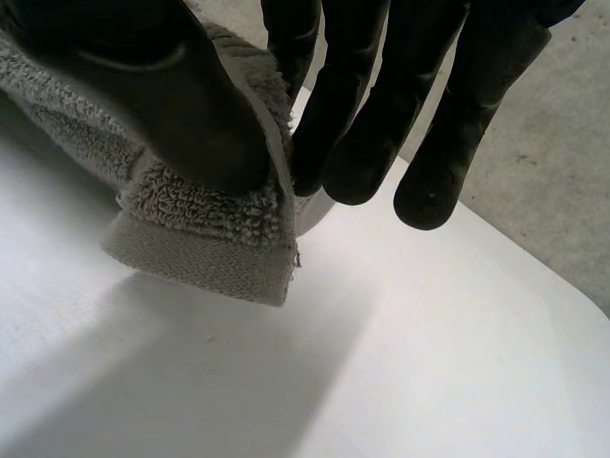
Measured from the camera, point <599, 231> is 579 millimeters away.
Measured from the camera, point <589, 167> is 562 millimeters away.
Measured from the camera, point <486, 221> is 636 millimeters away.
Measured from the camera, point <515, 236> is 629 millimeters away.
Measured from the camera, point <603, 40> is 517 millimeters away.
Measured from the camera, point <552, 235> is 606 millimeters away.
